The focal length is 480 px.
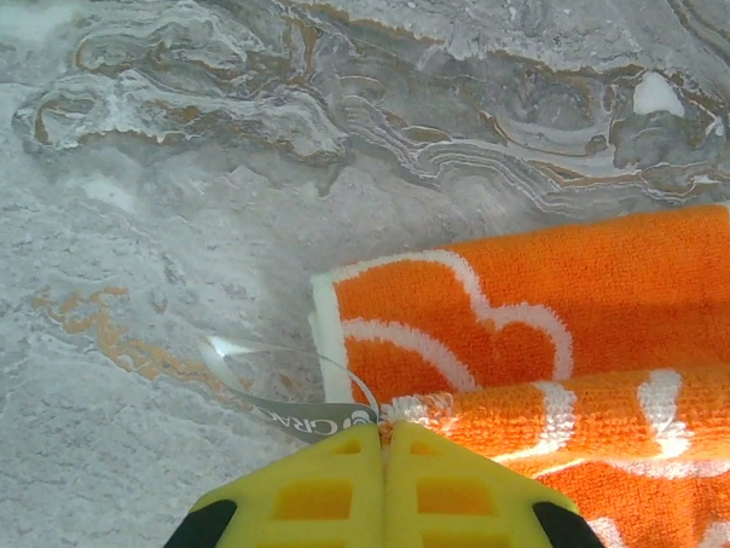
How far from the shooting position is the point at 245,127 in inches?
6.29

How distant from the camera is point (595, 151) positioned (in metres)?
0.17

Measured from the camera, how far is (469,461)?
0.242ft

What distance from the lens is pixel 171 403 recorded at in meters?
0.15

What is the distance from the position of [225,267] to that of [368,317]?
5.1cm

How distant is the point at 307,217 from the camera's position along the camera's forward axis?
0.522 feet

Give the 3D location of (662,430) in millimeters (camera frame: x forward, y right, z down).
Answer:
(112, 72, 38)

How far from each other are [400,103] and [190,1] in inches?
3.13

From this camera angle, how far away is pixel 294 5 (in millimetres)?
166

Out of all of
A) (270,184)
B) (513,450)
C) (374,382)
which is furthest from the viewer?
(270,184)

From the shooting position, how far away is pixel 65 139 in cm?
15.3

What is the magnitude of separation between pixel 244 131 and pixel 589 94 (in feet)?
0.42

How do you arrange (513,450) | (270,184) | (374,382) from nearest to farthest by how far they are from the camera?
(513,450), (374,382), (270,184)

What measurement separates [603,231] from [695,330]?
0.143 ft

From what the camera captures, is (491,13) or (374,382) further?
(491,13)

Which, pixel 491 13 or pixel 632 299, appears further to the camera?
pixel 491 13

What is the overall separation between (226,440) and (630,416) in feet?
0.38

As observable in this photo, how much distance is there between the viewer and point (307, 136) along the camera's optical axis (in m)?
0.16

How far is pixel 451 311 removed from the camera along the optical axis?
0.14 meters

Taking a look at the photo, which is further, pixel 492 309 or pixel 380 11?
pixel 380 11

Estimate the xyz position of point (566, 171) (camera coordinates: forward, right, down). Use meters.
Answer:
(0.172, 0.074, -0.038)

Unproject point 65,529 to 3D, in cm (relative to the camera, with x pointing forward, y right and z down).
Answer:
(14.1, -8.9, 7.6)
